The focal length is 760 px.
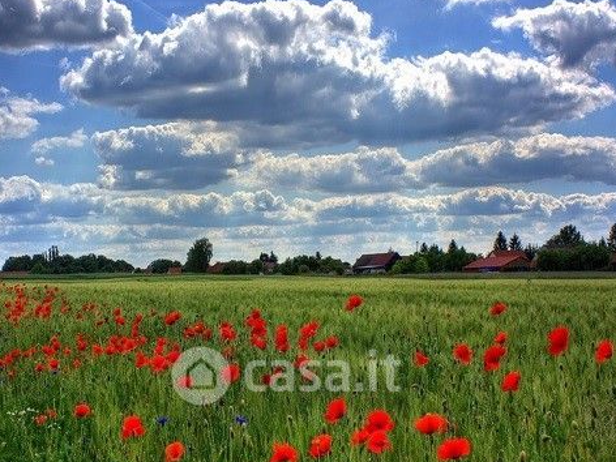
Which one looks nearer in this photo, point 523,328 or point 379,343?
point 379,343

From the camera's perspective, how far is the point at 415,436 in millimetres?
3987

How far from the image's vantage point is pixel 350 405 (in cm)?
475

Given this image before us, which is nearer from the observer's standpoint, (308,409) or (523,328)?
(308,409)

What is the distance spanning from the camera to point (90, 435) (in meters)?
5.47

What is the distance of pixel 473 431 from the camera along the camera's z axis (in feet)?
12.9

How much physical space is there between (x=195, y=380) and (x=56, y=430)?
1.04m

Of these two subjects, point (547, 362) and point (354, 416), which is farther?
point (547, 362)

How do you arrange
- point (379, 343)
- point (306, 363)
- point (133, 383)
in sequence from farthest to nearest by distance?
point (379, 343)
point (133, 383)
point (306, 363)

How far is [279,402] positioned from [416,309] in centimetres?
672

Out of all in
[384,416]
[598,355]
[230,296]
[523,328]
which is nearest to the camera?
[384,416]

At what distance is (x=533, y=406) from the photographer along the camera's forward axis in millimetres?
4626

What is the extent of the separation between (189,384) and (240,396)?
1.22 feet

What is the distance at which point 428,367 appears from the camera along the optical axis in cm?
623

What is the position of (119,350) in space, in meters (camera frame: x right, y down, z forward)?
(-1.63, 1.03, 6.50)

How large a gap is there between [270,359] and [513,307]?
25.0ft

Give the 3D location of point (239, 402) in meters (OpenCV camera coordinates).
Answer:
(-0.46, 1.15, 5.07)

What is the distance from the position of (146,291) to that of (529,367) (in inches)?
735

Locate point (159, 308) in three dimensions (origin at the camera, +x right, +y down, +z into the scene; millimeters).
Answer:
(-2686, 1410, 13662)

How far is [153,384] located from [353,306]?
1.70 m

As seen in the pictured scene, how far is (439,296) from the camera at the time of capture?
16913 mm

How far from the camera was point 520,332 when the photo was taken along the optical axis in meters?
8.91

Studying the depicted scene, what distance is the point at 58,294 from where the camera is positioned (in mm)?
20472
